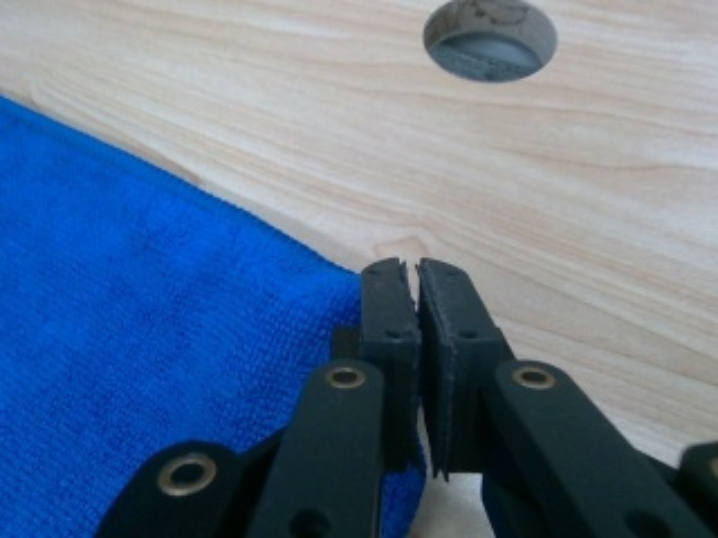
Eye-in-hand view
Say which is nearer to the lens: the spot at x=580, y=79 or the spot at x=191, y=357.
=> The spot at x=191, y=357 is closer to the camera.
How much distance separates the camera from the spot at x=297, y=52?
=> Maybe 187 mm.
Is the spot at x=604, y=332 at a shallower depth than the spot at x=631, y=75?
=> yes
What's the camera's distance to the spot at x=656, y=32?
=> I'd estimate 179 mm.
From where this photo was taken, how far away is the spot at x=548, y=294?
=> The spot at x=548, y=294 sits about 136 mm away.
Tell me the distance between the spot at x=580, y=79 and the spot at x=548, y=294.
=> Estimated: 87 mm.
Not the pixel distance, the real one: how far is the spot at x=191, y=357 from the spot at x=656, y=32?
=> Best guess: 199 mm.
